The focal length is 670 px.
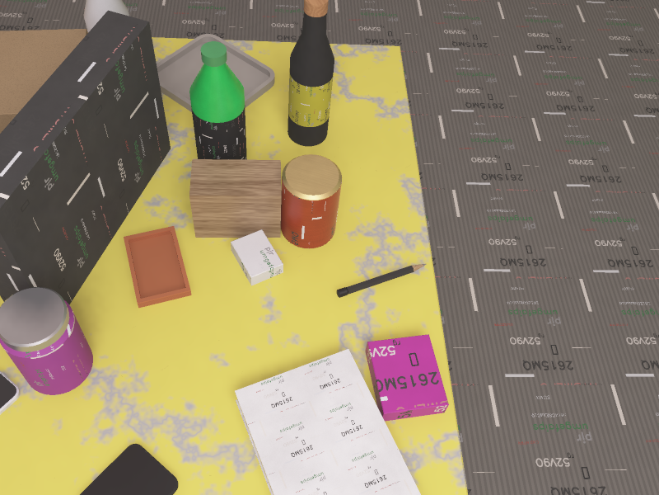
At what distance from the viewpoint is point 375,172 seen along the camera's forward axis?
3.222 feet

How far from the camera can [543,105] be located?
2.057 meters

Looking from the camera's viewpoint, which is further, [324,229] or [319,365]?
[324,229]

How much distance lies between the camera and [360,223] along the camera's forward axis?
0.926 m

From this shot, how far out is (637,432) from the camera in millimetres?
1470

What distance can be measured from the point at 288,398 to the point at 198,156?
0.362m

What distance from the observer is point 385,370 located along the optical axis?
77.5 cm

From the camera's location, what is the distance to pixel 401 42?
217.9cm

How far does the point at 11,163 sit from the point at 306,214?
333 mm

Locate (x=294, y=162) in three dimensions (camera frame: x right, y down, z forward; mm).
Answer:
(-43, -106, 835)

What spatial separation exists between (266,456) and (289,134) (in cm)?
48.9

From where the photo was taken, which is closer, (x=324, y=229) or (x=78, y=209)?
(x=78, y=209)

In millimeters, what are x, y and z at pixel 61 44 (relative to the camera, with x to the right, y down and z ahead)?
(-381, -288, 959)

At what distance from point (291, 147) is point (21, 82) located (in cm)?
37.7

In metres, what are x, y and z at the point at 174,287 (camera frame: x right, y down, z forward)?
(-0.194, 0.050, 0.843)

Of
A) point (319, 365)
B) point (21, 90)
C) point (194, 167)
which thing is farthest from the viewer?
point (21, 90)

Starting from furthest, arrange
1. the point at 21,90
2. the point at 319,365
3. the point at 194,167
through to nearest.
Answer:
the point at 21,90 → the point at 194,167 → the point at 319,365

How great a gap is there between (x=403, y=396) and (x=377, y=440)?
6.1 centimetres

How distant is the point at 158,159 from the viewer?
0.948 metres

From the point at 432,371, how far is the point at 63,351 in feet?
1.325

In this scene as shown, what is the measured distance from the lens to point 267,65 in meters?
1.099

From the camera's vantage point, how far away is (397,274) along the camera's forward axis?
34.32 inches
